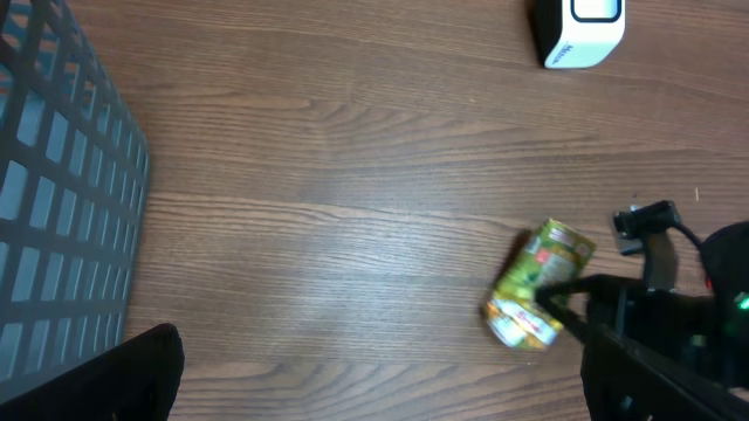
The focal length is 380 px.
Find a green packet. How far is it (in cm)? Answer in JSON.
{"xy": [555, 256], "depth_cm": 39.7}
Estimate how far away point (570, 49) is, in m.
0.468
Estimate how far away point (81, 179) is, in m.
0.242
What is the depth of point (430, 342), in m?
0.397
